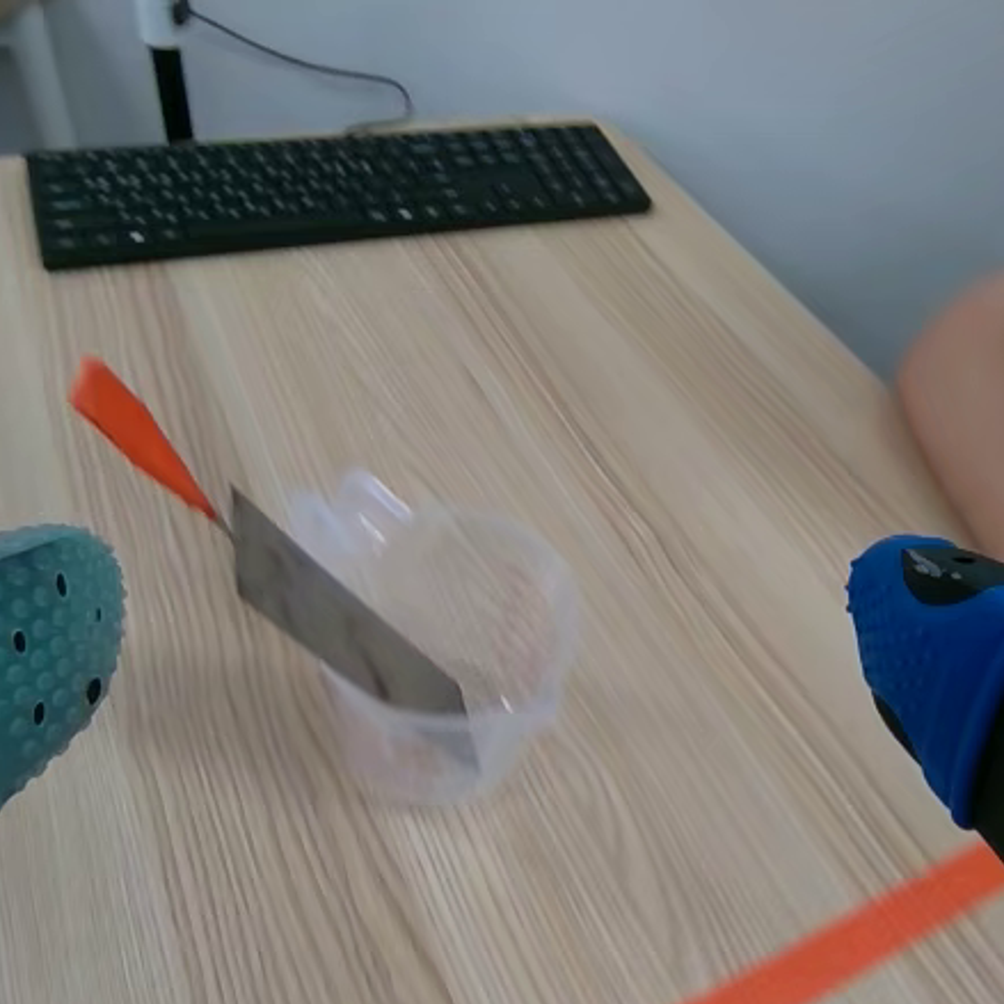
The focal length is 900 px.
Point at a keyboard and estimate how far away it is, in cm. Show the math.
Location: (330, 170)
Opposite edges: (33, 213), (620, 156)
Size in pixels = √((620 − 33)² + (213 − 156)²) = 590 px
Physical size ≈ 41.2 cm
Depth = focal length × physical size / size in pixels = 900 × 41.2 / 590 = 62.8 cm
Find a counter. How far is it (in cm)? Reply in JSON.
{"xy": [582, 389], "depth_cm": 52.8}
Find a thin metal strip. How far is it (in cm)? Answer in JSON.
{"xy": [344, 618], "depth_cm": 30.2}
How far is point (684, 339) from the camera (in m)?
0.578
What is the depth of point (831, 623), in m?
0.438
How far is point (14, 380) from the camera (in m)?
0.465
